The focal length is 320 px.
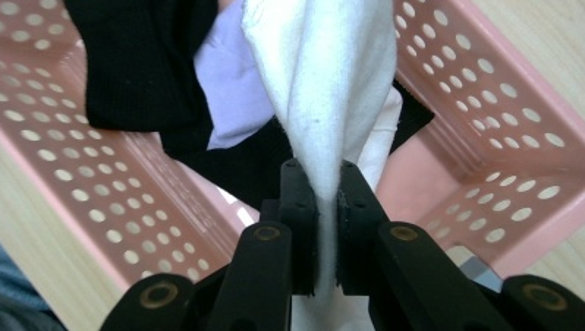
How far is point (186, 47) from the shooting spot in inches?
7.99

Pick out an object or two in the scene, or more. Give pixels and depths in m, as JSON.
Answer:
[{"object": "basket", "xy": [491, 82], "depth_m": 0.150}, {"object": "black cloth", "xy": [142, 54], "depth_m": 0.198}, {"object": "white cloth", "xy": [323, 82], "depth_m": 0.084}]

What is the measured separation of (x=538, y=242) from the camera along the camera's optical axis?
13.4 centimetres

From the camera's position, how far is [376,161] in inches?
7.87

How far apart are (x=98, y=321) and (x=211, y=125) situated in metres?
0.191

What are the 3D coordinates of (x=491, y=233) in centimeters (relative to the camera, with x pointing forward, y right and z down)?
(15.2, 9.5, 3.2)

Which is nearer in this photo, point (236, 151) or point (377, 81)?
point (377, 81)

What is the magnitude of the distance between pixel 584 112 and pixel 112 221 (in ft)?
0.966

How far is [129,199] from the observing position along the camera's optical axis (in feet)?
0.668

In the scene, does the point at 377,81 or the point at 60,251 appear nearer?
the point at 377,81

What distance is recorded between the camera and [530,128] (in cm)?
15.0

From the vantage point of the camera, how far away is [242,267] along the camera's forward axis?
6.0cm

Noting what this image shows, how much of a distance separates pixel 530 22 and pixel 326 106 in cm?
19.8

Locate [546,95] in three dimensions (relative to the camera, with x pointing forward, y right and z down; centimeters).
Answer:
(13.0, 10.3, -2.8)

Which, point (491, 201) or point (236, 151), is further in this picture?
point (236, 151)

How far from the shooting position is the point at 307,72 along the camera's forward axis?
85 mm

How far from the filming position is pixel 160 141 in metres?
0.229

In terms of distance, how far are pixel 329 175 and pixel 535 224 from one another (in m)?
0.107
